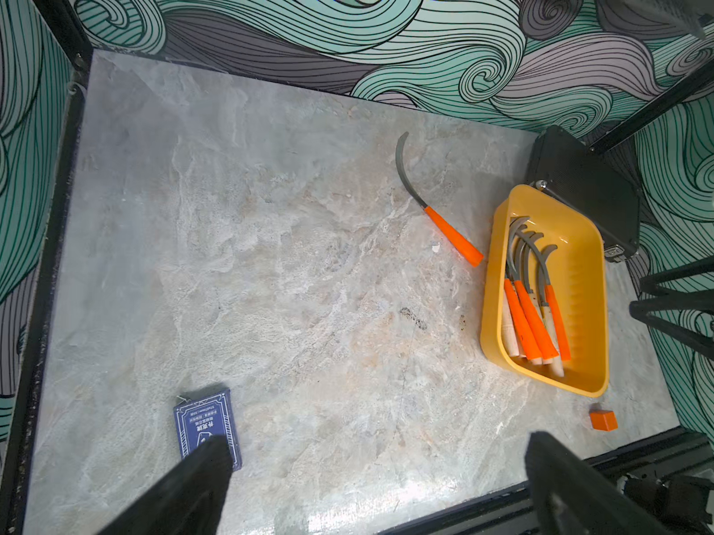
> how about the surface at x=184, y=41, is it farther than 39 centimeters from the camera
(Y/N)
Y
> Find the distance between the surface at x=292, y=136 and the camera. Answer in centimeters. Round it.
It's roughly 56 centimeters from the lens.
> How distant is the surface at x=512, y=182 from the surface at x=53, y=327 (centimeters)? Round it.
83 centimeters
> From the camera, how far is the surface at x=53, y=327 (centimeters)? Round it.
I'd say 39 centimeters.
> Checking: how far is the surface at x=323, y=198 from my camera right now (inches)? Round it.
Approximately 21 inches.
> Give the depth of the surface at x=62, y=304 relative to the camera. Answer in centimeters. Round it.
I'd say 40 centimeters.
